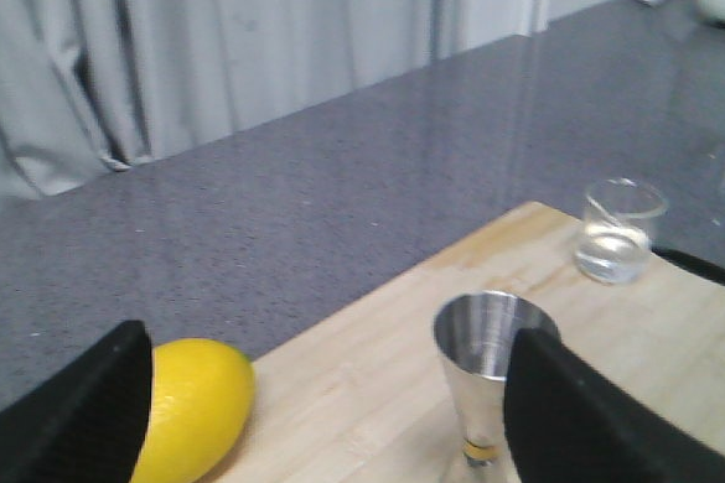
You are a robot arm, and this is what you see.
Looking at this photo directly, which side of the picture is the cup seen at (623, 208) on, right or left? right
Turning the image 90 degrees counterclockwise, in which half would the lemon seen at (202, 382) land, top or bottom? bottom
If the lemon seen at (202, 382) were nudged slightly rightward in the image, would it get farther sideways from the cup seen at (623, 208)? no
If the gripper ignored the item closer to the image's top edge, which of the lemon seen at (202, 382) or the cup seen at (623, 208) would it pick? the lemon
